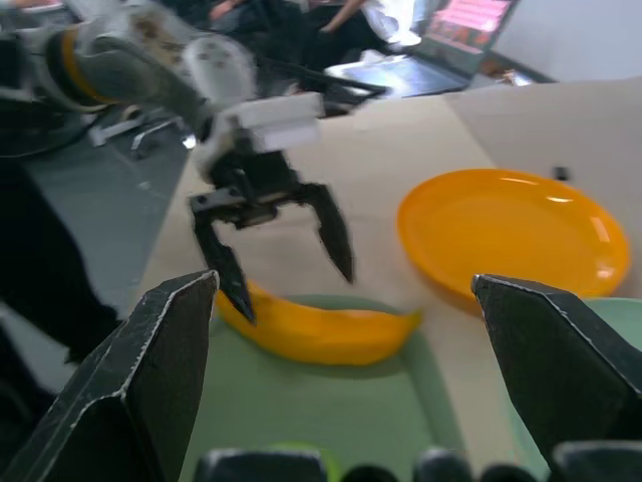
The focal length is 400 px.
Q: Between point column 95, row 23 and point column 428, row 428, which is nearer the lens?
(A) point column 428, row 428
(B) point column 95, row 23
A: A
Q: Depth estimate for point column 419, row 270, please.
(A) 0.189m
(B) 0.347m
A: B
Q: Ranking point column 506, row 226 and point column 220, row 140 by distance from the camera, which comes out farther?
(A) point column 506, row 226
(B) point column 220, row 140
A: A
Q: I need to know which is nearer the camera, the banana at pixel column 322, row 334 or point column 400, row 299.
(A) point column 400, row 299
(B) the banana at pixel column 322, row 334
A: B
Q: Compute the norm of the vector from the banana at pixel column 322, row 334 to point column 95, row 23.
(A) 1.111m
(B) 0.273m
(C) 0.135m
(D) 0.550m
A: B
Q: What depth would a depth sensor at the camera report for point column 540, row 424?
(A) 0.076m
(B) 0.042m
A: A
